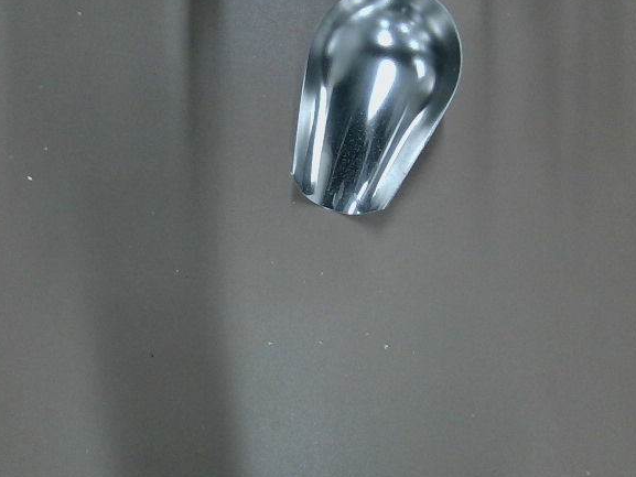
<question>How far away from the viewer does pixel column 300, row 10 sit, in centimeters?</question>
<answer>35.3</answer>
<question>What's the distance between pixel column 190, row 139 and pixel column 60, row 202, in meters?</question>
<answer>0.099</answer>
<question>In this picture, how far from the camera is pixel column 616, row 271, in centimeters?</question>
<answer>37.4</answer>
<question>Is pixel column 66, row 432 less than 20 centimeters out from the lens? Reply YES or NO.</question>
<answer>NO.</answer>
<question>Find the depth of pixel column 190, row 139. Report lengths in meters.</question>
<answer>0.351</answer>
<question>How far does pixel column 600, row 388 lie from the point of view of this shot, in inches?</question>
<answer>14.8</answer>
